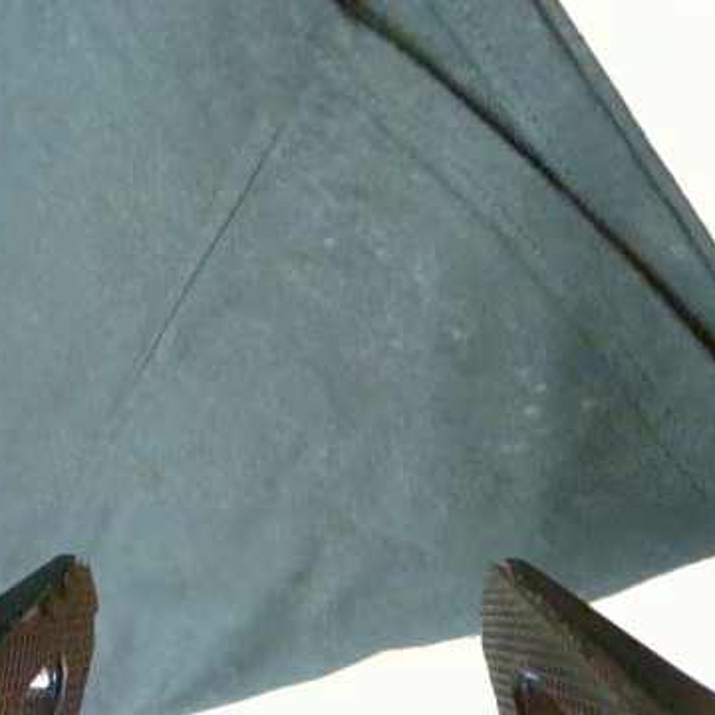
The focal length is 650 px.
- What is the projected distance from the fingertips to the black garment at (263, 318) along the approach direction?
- approximately 11.9 centimeters
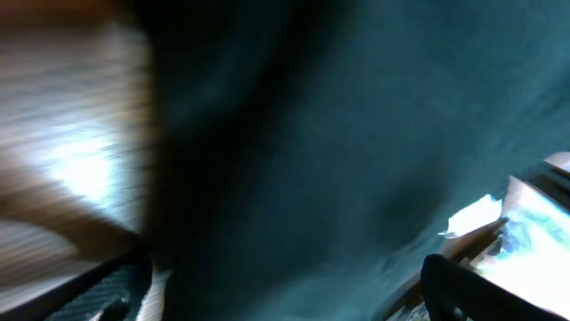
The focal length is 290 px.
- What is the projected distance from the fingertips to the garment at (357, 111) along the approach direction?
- approximately 3.1 centimeters
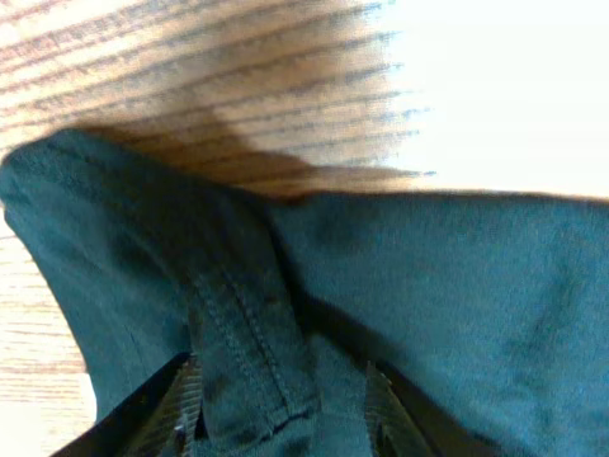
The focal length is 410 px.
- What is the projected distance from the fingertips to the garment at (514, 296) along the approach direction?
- approximately 3.2 centimeters
